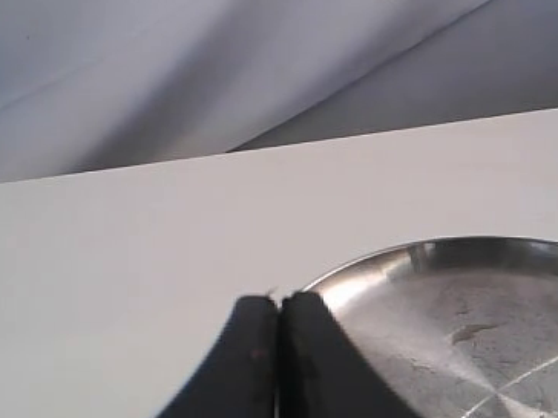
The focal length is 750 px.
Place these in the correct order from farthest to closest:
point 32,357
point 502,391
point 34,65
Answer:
point 34,65, point 32,357, point 502,391

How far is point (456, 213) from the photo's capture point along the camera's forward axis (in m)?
0.53

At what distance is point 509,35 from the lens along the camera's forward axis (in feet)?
3.04

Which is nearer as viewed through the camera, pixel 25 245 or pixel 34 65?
pixel 25 245

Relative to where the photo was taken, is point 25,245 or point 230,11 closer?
point 25,245

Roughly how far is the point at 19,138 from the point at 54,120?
0.150 feet

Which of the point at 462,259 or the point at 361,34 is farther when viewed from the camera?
the point at 361,34

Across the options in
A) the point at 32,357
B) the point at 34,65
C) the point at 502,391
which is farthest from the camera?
the point at 34,65

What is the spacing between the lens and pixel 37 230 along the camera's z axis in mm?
575

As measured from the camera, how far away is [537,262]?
39.9 centimetres

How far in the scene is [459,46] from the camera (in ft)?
3.05

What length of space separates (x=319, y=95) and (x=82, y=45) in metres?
0.29

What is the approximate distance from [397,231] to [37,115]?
0.51m

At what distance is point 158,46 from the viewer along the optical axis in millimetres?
848

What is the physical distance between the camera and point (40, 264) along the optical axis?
534 millimetres

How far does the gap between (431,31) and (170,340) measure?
604 millimetres

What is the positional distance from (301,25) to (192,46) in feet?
0.42

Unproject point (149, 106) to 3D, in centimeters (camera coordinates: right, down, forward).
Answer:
(-15.3, -12.2, 88.7)

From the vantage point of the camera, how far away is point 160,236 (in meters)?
0.55

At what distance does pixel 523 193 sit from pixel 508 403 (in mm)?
234

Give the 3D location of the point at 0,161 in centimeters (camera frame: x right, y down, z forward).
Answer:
(-32.3, -5.5, 87.5)

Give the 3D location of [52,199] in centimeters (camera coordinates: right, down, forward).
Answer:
(-18.5, -0.8, 61.7)

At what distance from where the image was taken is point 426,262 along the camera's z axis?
41.1cm
